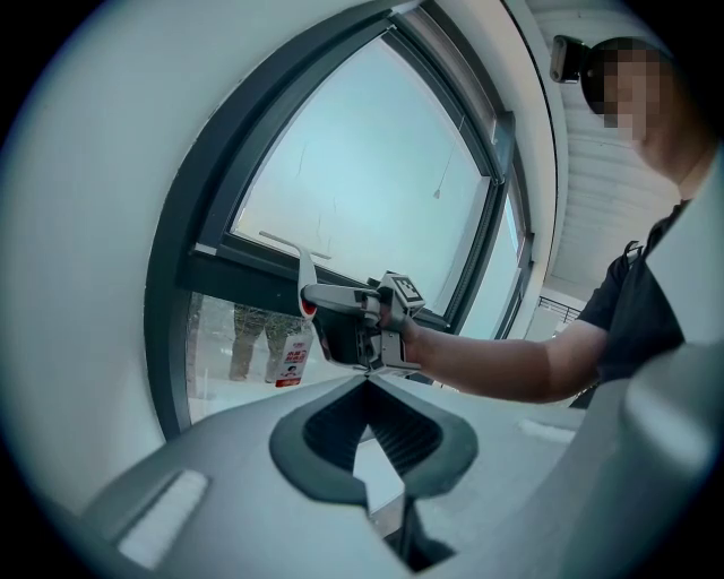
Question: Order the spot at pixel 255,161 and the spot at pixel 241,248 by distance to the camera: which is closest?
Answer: the spot at pixel 255,161

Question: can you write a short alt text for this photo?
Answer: a person in a dark short-sleeved top holds a gripper device up near a dark-framed window.

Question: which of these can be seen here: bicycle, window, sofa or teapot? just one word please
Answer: window

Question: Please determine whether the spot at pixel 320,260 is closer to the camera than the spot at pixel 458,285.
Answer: yes

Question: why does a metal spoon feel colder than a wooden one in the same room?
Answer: metal conducts heat away from your hand faster than wood does.

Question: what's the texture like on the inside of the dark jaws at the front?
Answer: ridged, with parallel lines

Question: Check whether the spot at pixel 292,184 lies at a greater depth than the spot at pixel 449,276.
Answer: no

